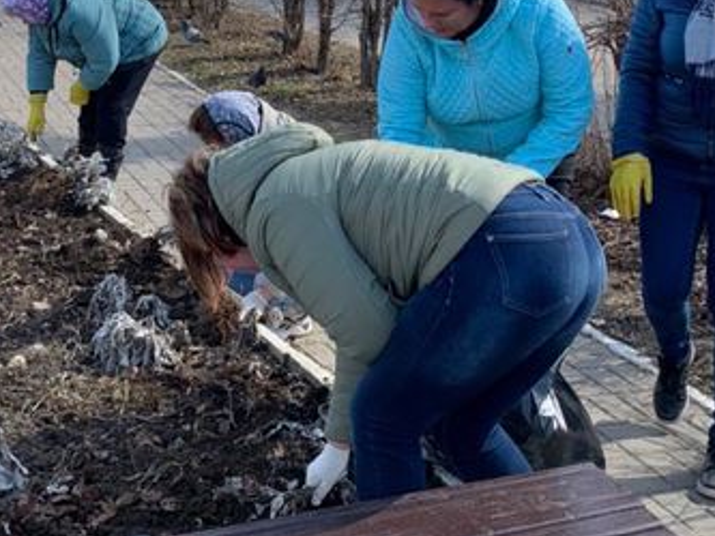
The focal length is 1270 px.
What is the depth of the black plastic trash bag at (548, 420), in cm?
292.0
